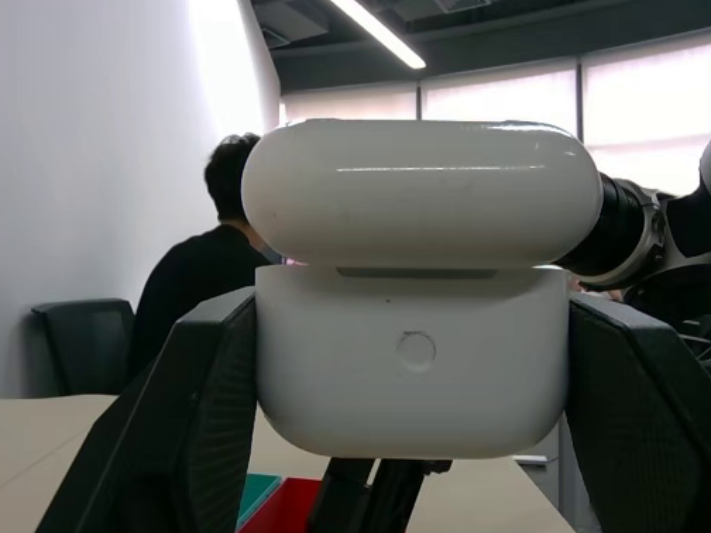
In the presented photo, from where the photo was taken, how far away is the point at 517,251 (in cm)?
7.9

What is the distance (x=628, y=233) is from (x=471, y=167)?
0.290 meters

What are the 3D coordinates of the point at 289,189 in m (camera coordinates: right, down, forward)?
(-0.009, -0.010, 0.077)

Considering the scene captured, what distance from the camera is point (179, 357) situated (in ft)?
0.237

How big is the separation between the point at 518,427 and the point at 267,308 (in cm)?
4.3

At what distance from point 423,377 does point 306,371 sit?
0.018m

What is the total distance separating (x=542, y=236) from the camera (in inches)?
3.04

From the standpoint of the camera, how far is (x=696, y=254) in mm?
321

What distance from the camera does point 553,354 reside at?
86mm

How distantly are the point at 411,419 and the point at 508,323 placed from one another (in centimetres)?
2.1

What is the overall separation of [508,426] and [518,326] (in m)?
0.015

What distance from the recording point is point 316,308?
87mm

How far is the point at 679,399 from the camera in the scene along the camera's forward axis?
6.2 centimetres

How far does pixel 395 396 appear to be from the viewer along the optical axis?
8.6 centimetres

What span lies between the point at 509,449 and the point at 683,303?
0.303 m

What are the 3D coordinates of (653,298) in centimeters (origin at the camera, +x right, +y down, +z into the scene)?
(18.3, 2.0, 34.0)

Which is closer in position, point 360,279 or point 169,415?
point 169,415

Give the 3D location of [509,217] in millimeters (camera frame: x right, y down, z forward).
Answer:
(21, -7, 75)

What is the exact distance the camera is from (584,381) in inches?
3.36

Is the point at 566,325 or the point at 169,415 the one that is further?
the point at 566,325
